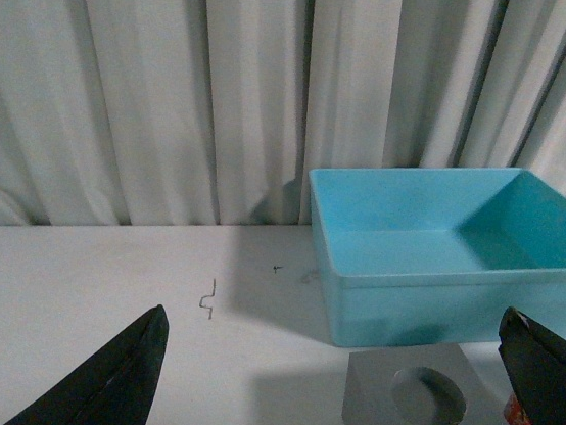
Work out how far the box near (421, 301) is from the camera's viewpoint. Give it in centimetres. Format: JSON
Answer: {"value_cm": 38.2}
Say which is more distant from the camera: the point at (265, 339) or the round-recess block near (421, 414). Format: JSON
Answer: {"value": "point at (265, 339)"}
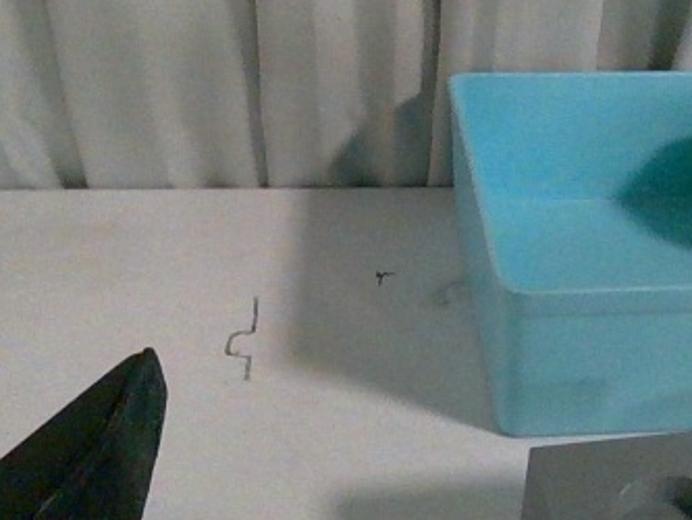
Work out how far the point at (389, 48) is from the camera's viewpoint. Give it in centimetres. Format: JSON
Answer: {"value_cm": 55.6}
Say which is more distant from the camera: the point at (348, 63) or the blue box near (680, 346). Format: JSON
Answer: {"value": "point at (348, 63)"}
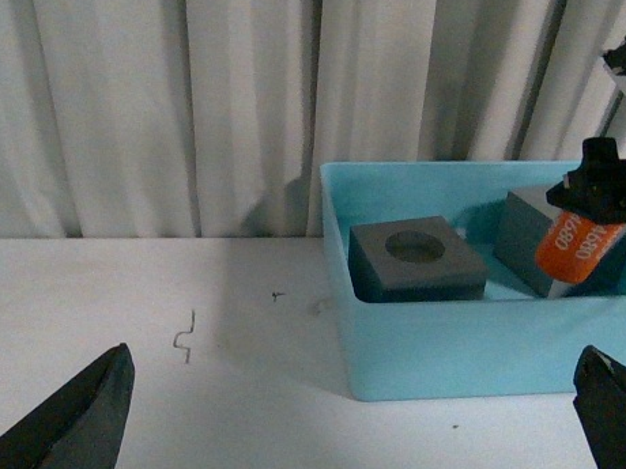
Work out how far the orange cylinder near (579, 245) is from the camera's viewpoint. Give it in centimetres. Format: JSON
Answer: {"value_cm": 38.1}
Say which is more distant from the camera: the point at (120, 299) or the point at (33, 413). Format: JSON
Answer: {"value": "point at (120, 299)"}
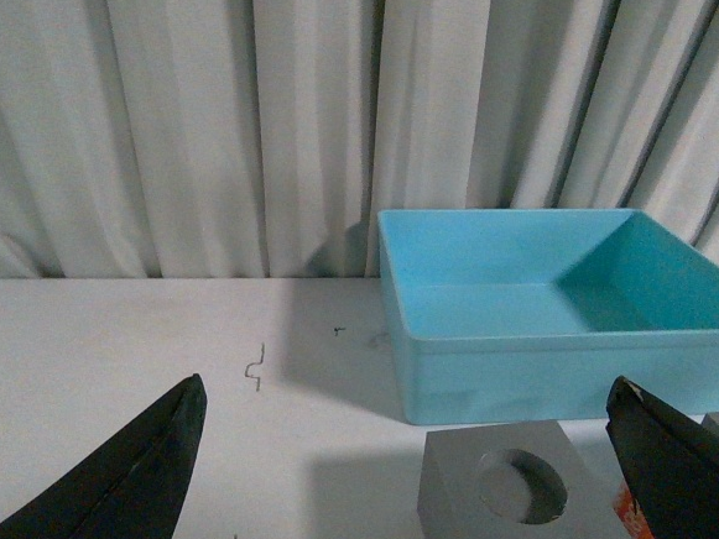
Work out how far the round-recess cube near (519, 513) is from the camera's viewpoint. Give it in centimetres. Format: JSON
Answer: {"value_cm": 28.1}
